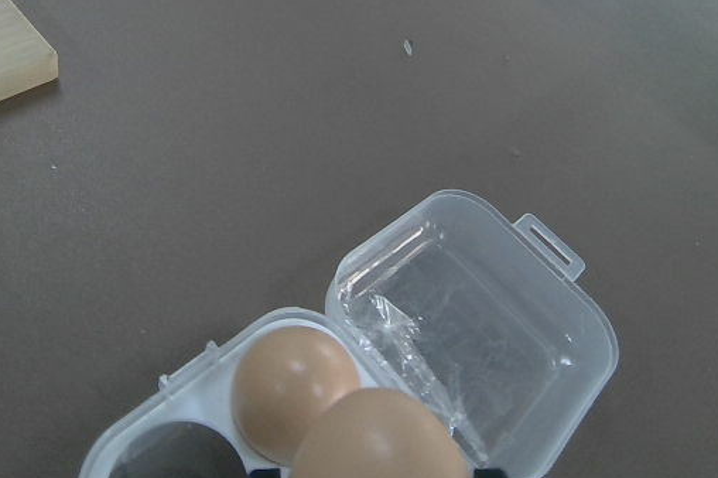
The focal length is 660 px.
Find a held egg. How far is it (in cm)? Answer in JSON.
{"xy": [373, 446], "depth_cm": 14.9}
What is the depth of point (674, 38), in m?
0.497
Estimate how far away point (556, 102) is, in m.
0.410
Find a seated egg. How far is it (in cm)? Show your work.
Position in the image: (291, 382)
Edge pixels: (242, 436), (331, 338)
Size in the image = √((331 − 242)² + (436 − 338)²) = 132 px
Physical size ≈ 4.0 cm
Depth = focal length × physical size / size in the image = 660 × 4.0 / 132 = 20.0 cm
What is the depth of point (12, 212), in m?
0.266
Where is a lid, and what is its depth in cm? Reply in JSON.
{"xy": [479, 335], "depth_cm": 28.9}
